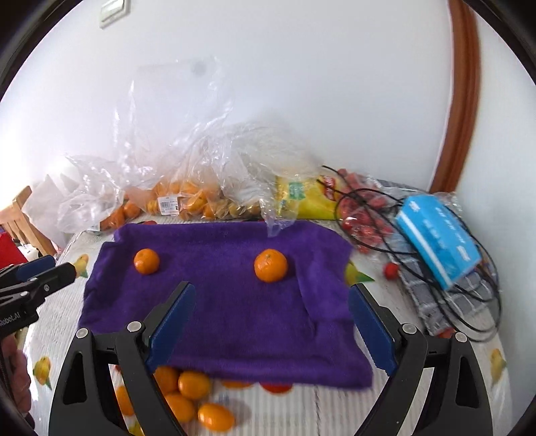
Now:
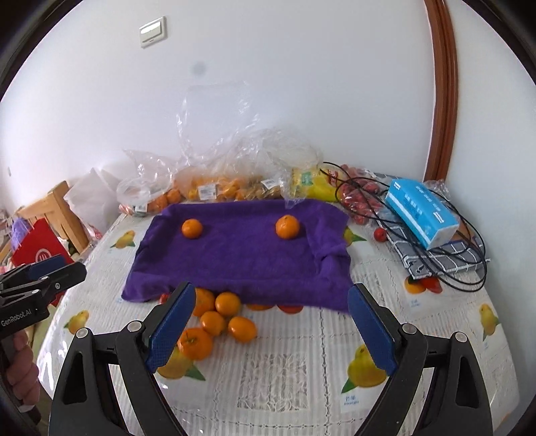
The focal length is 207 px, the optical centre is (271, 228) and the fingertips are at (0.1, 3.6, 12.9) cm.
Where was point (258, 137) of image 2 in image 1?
[232, 134]
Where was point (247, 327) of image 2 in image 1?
[221, 416]
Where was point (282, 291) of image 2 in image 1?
[266, 371]
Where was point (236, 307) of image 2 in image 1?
[204, 389]
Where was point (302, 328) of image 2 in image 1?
[293, 412]
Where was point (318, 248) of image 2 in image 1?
[314, 302]
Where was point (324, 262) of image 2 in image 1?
[323, 325]
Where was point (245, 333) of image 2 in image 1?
[219, 423]
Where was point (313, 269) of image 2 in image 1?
[306, 330]
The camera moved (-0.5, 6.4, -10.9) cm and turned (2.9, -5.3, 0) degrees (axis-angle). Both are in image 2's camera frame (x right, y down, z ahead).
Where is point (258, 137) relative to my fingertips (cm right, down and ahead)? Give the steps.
In image 1: (232, 134)
Lens distortion: too large to triangulate
Estimated depth ≈ 28.3 cm
Right of the camera ≈ -1.9 cm
Down from the camera ≈ -13.3 cm
From the fingertips = (right, down, depth) - fingertips = (-1.9, -13.3, 28.3) - (0.1, 3.6, 12.9) = (-2.0, -16.9, 15.4) cm
Would the fingertips close on that exact spot? no
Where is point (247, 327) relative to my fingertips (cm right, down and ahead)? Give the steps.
In image 1: (221, 416)
Lens distortion: too large to triangulate
Estimated depth ≈ 22.8 cm
Right of the camera ≈ -2.8 cm
Down from the camera ≈ 11.9 cm
From the fingertips = (right, down, depth) - fingertips = (-2.8, 11.9, 22.8) - (0.1, 3.6, 12.9) = (-2.9, 8.3, 9.9) cm
Would the fingertips close on that exact spot? no
